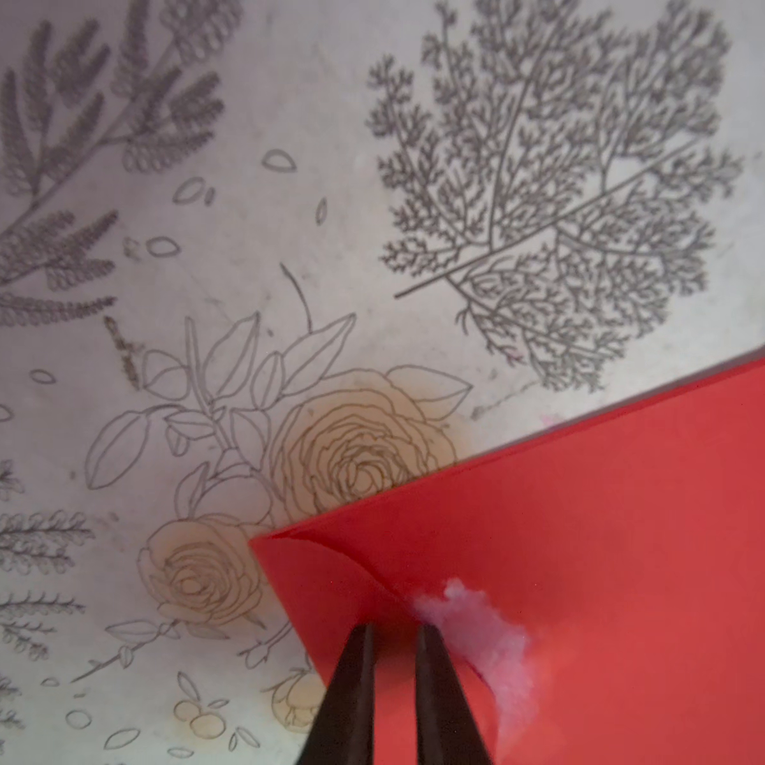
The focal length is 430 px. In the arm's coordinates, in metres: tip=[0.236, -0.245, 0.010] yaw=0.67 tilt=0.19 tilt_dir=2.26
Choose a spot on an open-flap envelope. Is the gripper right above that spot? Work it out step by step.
Open-flap envelope: at (609, 553)
Spot straight below the gripper: (405, 639)
Offset right in the image ≈ 0.042 m
Offset up in the image ≈ 0.022 m
Image right, in the arm's axes = (cos(yaw), sin(yaw)) = (cos(0.67), sin(0.67)) = (0.784, 0.621)
Image up, in the arm's axes = (-sin(yaw), cos(yaw)) = (-0.621, 0.784)
Move = offset right * image right + offset up * image up = 0.042 * (0.784, 0.621) + 0.022 * (-0.621, 0.784) = (0.019, 0.043) m
Target = tip + move = (0.236, -0.245) + (0.019, 0.043) = (0.255, -0.202) m
Distance to move = sqrt(0.019^2 + 0.043^2) = 0.047 m
Lined up (within 0.02 m)? 0.047 >= 0.02, so no
